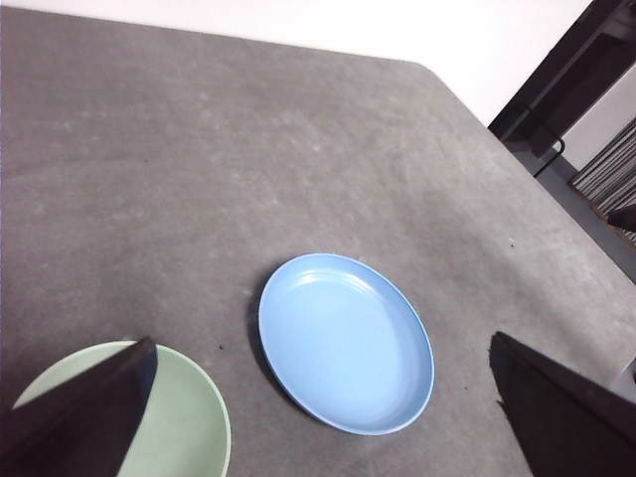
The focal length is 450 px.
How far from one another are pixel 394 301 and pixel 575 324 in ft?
1.181

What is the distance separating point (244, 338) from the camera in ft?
1.412

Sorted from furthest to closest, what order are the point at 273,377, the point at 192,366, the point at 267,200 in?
the point at 267,200, the point at 273,377, the point at 192,366

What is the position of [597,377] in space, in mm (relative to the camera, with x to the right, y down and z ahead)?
(388, 197, 646)

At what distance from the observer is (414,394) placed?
1.508 ft

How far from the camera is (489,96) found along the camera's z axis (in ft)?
4.799

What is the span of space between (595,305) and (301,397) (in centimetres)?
60.3

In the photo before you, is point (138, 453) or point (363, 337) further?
point (363, 337)

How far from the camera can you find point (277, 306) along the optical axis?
46.0 centimetres

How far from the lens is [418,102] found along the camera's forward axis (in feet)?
3.240

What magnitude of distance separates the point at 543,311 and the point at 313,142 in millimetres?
435

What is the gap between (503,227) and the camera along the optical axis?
804 millimetres

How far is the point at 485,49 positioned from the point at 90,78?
1.048 meters

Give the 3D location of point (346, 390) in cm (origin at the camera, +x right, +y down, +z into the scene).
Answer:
(2.0, 14.7, 44.0)

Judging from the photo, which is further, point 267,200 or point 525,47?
point 525,47

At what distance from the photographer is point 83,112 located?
0.524 m

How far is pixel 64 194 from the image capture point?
1.455 feet

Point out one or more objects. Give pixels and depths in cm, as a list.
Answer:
- bowl (184,417): 35.4 cm
- plate (343,342): 47.6 cm
